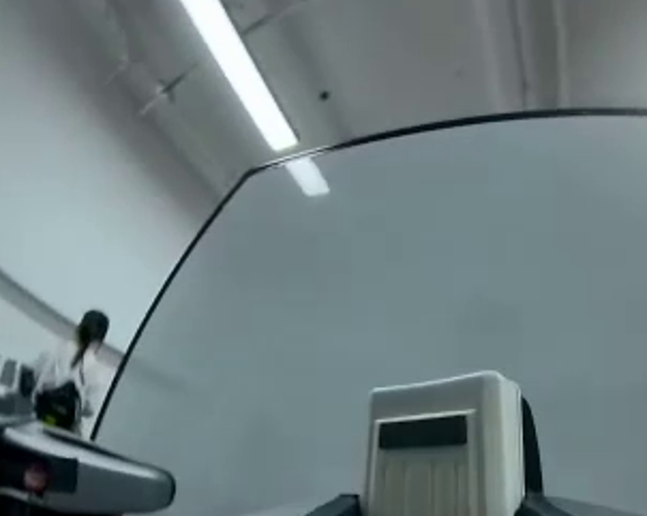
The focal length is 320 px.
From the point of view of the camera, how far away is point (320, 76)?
2.303 meters

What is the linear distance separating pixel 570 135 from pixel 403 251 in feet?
0.832

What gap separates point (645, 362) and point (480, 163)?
28.9 centimetres

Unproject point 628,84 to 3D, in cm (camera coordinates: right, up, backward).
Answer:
(174.7, 126.5, -140.2)

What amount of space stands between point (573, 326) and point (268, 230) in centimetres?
41.9

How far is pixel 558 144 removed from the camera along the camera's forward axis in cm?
30.9

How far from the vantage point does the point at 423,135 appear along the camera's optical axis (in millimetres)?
467

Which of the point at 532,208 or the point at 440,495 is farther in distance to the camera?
the point at 532,208

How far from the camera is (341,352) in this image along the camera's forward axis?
10.56 inches

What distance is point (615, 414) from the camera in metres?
0.116

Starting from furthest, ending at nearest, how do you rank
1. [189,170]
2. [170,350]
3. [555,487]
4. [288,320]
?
[189,170]
[170,350]
[288,320]
[555,487]

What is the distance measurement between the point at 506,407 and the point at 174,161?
3.324m

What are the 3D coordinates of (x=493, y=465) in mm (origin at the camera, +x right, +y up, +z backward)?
(39, -51, -61)

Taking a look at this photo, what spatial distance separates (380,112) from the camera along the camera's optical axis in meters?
2.338

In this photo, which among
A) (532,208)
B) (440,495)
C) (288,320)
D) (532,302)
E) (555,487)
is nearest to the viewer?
(440,495)

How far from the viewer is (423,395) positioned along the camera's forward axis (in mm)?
85

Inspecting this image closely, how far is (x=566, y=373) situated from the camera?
0.150 metres

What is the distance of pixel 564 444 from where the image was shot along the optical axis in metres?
0.124

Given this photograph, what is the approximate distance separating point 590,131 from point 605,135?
0.068 ft

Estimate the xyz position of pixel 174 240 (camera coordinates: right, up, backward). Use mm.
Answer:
(-1279, 173, -2952)

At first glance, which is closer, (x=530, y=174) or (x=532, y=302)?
(x=532, y=302)

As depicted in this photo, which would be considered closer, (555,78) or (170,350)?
(170,350)

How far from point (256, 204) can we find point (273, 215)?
0.087 meters
